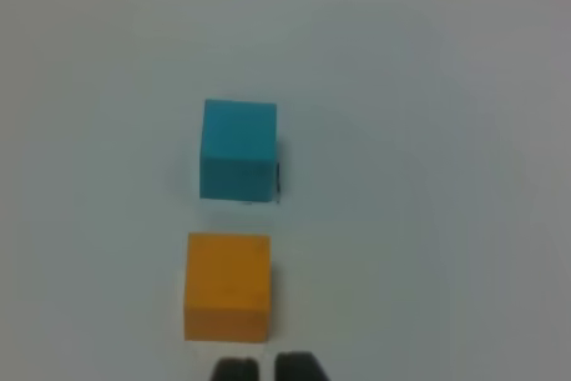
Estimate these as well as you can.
Input: How much jaw opening does the orange block seen at (227, 279) require? A rough figure will do.
Output: It's about 4 centimeters across.
Input: Tell me how far into the scene the orange block seen at (227, 279) sits, measured from the camera. A rough figure will do.
Output: Estimated at 36 centimeters.
Input: Tell me how wide the small blue cube seen at (238, 135) is. A rough figure will do.
Output: It's about 4 centimeters across.
